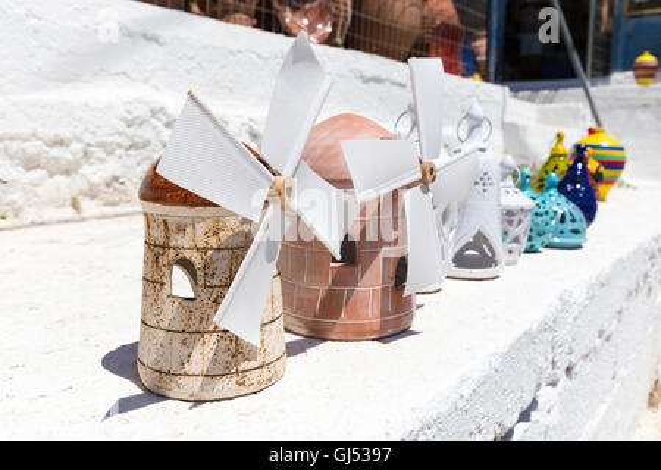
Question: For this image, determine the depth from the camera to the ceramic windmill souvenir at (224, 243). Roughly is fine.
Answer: 66 cm

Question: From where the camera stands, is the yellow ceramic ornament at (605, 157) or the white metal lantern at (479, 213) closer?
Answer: the white metal lantern

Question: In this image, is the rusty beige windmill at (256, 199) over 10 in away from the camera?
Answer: yes

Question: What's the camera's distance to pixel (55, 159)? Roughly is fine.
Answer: 126 cm

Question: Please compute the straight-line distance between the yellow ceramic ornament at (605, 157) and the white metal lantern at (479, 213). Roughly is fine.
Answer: 100 cm

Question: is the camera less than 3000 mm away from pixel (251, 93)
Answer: yes

